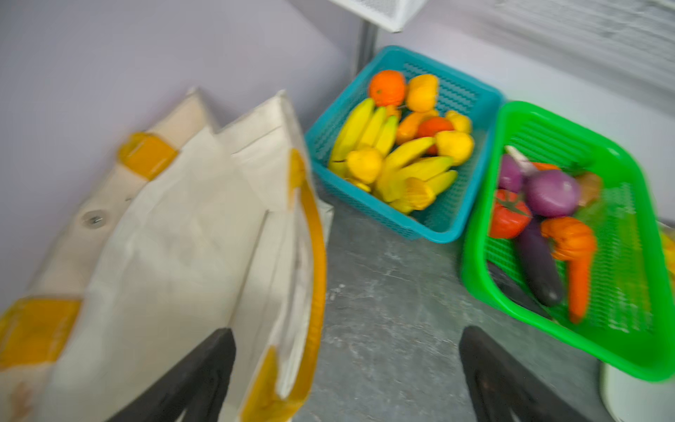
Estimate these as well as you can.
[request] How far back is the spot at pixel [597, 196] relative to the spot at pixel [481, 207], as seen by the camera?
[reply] roughly 8.1 cm
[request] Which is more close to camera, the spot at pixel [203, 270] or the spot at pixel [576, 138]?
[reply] the spot at pixel [203, 270]
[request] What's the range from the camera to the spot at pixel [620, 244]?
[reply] roughly 38.4 cm
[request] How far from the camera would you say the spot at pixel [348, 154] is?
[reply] roughly 37.8 cm
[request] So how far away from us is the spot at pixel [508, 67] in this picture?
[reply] roughly 43.3 cm
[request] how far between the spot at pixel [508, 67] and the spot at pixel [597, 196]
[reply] roughly 26.6 cm
